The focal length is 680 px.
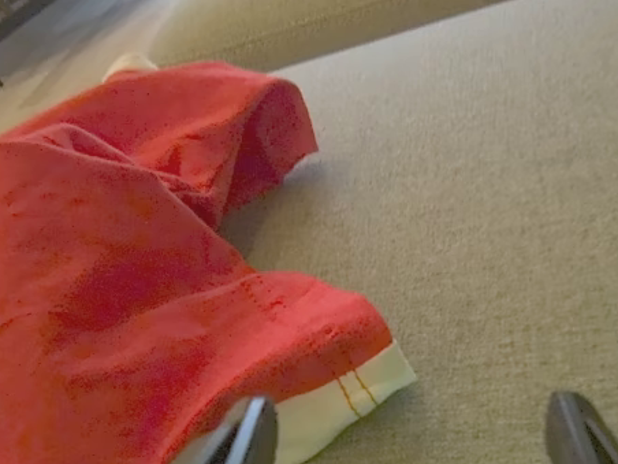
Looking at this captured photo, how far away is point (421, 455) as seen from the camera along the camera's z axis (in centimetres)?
15.4

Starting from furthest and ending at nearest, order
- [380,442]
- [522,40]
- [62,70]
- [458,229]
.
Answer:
[62,70] > [522,40] > [458,229] > [380,442]

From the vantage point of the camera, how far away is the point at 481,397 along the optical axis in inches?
6.22

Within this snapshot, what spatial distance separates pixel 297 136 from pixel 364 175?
0.092 feet

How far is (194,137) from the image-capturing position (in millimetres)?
222

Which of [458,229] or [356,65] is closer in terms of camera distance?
[458,229]

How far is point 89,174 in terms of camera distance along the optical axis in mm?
181

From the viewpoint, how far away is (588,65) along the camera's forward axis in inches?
9.91

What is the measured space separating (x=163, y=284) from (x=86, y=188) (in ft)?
0.099

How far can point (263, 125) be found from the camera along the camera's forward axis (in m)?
0.248

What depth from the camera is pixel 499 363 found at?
0.535 feet

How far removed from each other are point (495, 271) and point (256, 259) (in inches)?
3.41

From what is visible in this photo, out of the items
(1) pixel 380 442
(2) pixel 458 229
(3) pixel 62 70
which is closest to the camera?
(1) pixel 380 442

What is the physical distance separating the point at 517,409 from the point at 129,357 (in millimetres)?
92

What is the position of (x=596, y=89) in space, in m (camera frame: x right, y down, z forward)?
(0.103, -0.051, 0.237)

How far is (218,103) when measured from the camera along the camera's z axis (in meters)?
0.237

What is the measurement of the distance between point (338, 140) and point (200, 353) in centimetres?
13.7

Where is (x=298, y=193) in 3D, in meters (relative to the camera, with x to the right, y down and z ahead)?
(-0.003, -0.014, 0.260)

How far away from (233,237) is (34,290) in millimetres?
93

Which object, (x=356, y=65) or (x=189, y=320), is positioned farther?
(x=356, y=65)

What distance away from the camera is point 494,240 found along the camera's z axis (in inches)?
7.77

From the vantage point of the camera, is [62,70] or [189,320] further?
[62,70]

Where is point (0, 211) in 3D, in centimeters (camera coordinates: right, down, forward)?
(-7.4, -0.5, 17.7)
